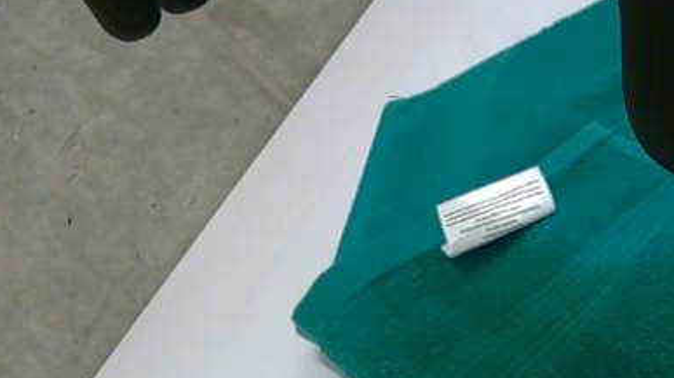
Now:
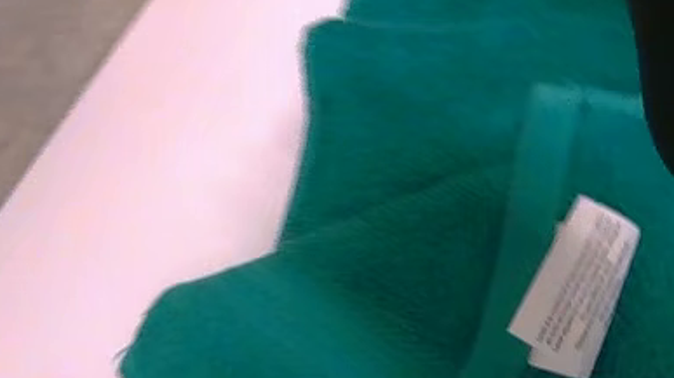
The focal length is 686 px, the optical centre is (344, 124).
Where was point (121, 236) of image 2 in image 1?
out of view
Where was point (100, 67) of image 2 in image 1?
[185, 253]
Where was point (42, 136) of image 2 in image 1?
[126, 322]
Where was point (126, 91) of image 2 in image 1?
[206, 277]
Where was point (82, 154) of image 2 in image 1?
[161, 340]
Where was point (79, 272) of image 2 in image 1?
out of view
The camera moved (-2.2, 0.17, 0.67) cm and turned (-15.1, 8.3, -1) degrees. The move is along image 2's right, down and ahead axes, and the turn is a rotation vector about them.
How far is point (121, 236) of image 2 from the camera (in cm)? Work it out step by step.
In image 1: out of view, so can't triangulate
Estimated depth ≈ 44.4 cm
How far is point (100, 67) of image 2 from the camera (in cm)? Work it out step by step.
In image 1: (185, 253)
Lens distortion: small
With the camera's turn undone = (185, 253) rotated by (15.1, -8.3, 1) degrees = (78, 68)
Parallax in x = 78 − 100 = -22 px
Pixels from centre = 78 − 344 = -266 px
Depth = (focal length × move right − pixels from centre × move ahead) / parallax = (686 × (-2.2) − (-266) × 0.67) / (-22) = (-1509.2 − (-178.22)) / (-22) = -1330.98 / (-22) = 60.5 cm
